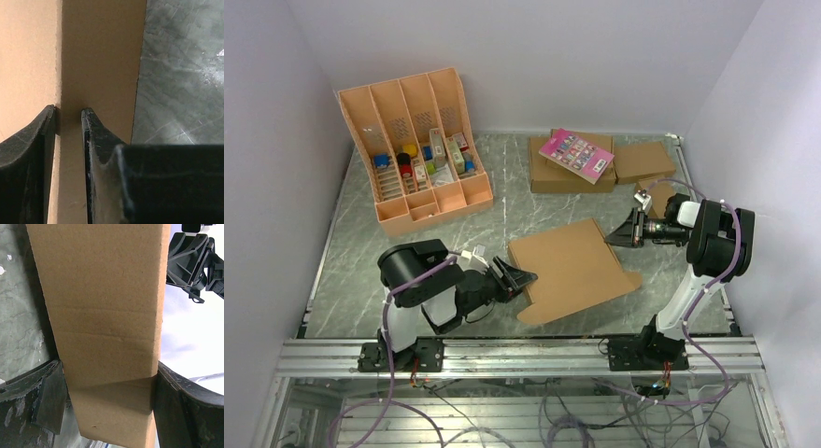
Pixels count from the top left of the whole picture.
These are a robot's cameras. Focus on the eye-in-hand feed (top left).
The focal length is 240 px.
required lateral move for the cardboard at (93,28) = Right.
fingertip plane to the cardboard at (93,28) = 1 inch.
